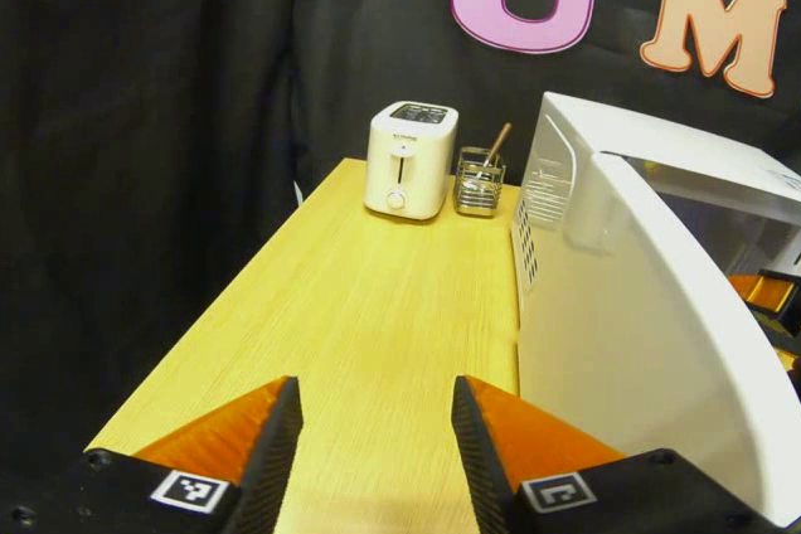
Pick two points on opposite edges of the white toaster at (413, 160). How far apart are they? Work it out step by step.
Actual span ~ 12.6 cm
Edges: (367, 155), (449, 164)
Span in the image = sqrt((449 - 367)**2 + (164 - 155)**2) = 82 px
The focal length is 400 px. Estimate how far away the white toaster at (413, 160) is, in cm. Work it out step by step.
Distance = focal length * actual span / span in the image = 400 * 12.6 / 82 = 61.5 cm
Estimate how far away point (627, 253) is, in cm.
20.3
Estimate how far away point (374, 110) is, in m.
0.819
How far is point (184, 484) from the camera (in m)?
0.061
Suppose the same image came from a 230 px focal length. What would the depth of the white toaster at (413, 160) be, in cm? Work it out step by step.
Distance = focal length * actual span / span in the image = 230 * 12.6 / 82 = 35.3 cm
